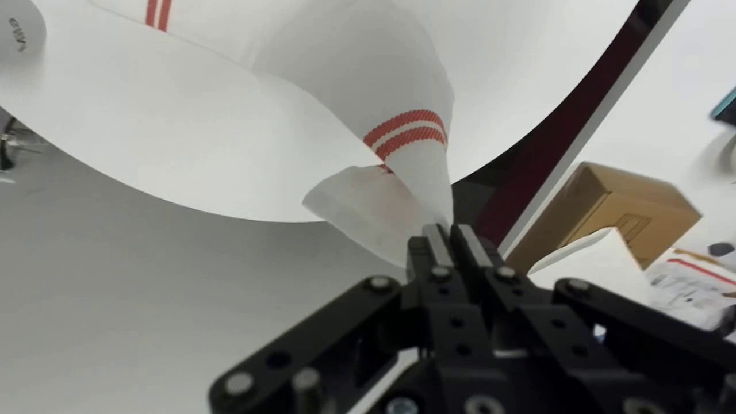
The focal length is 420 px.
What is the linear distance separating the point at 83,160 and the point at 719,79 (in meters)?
0.859

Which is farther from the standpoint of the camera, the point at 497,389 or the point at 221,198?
the point at 221,198

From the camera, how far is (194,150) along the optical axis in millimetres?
640

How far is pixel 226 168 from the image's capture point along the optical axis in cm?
66.0

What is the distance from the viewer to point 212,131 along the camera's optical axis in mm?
621

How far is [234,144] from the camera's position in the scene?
63.3 centimetres

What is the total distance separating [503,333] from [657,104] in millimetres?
538

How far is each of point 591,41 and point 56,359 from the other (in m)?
0.917

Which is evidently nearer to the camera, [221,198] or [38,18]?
[38,18]

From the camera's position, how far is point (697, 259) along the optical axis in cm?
66.3

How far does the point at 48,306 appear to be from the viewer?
0.753 m

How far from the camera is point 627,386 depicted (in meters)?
0.077

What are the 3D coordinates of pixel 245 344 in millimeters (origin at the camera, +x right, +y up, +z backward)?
(-230, -256, -792)

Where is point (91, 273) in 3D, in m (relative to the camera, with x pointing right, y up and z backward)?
(-0.533, -0.128, -0.814)

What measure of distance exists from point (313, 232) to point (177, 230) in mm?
302

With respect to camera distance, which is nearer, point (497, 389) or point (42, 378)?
point (497, 389)

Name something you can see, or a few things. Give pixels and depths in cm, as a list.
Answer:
- white mug [20, 35]: 49.5 cm
- cardboard box [632, 212]: 55.3 cm

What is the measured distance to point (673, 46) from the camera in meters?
0.470
